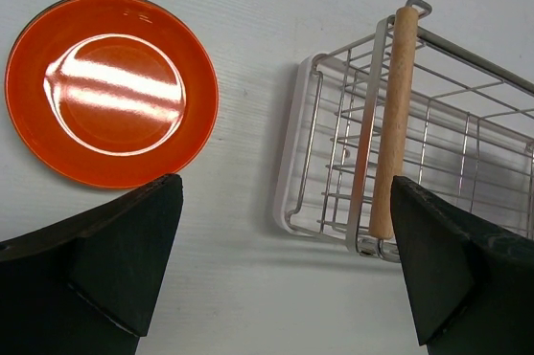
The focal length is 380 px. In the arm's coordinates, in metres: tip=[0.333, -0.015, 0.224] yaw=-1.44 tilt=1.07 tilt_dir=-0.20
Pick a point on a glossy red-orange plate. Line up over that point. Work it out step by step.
Glossy red-orange plate: pixel (111, 84)
Spot straight below the gripper: (171, 180)
Gap right in the image ≈ -0.052 m
Gap up in the image ≈ 0.078 m
Image right, in the arm's axes = (cos(yaw), sin(yaw)) = (cos(-1.44), sin(-1.44)) = (0.130, -0.991)
Image up, in the arm's axes = (-sin(yaw), cos(yaw)) = (0.991, 0.130)
Move = gap right · image right + gap up · image up = -0.052 · (0.130, -0.991) + 0.078 · (0.991, 0.130) = (0.071, 0.062) m
Goal = tip + move = (0.333, -0.015) + (0.071, 0.062) = (0.404, 0.047) m
Length of the move = √(0.071² + 0.062²) = 0.094 m
Lined up already (within 0.02 m)? 0.094 ≥ 0.02, so no
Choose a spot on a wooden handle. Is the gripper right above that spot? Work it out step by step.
Wooden handle: pixel (406, 22)
Spot straight below the gripper: (171, 180)
Gap right in the image ≈ 0.101 m
Gap up in the image ≈ 0.100 m
Image right, in the arm's axes = (cos(yaw), sin(yaw)) = (cos(-1.44), sin(-1.44)) = (0.130, -0.991)
Image up, in the arm's axes = (-sin(yaw), cos(yaw)) = (0.991, 0.130)
Move = gap right · image right + gap up · image up = 0.101 · (0.130, -0.991) + 0.100 · (0.991, 0.130) = (0.112, -0.087) m
Goal = tip + move = (0.333, -0.015) + (0.112, -0.087) = (0.445, -0.102) m
Length of the move = √(0.112² + (-0.087)²) = 0.142 m
Lined up (within 0.02 m)? 0.142 ≥ 0.02, so no
